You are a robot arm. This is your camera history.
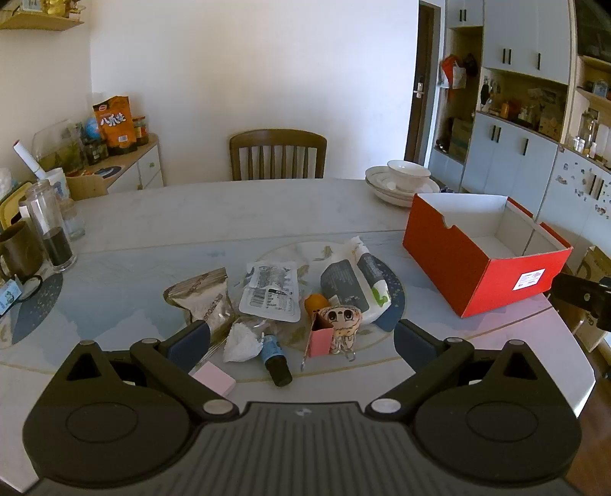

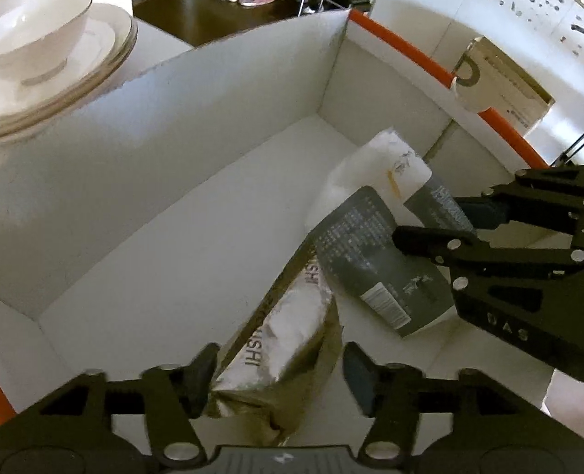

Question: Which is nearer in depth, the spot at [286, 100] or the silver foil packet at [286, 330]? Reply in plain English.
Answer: The nearer to the camera, of the spot at [286, 100] and the silver foil packet at [286, 330], is the silver foil packet at [286, 330].

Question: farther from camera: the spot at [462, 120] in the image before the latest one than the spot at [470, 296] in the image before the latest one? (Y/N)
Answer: Y

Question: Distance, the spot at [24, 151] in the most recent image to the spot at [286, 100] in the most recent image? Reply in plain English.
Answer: From the spot at [24, 151] in the most recent image to the spot at [286, 100] in the most recent image it is 18.1 cm.

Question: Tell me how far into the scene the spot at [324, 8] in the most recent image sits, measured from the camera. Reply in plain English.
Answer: The z-distance from the camera to the spot at [324, 8] in the most recent image is 160.8 cm.

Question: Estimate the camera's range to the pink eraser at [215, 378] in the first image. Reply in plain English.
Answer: From where the picture was taken, the pink eraser at [215, 378] in the first image is about 27.8 cm away.

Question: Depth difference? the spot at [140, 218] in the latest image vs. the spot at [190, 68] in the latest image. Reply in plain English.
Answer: The distance from the camera to the spot at [140, 218] in the latest image exceeds that to the spot at [190, 68] in the latest image by 5.4 cm.

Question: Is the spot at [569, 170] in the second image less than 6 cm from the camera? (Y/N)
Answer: N

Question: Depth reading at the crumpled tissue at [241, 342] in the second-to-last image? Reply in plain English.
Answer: Relative to the camera, the crumpled tissue at [241, 342] in the second-to-last image sits at a depth of 30.4 cm.

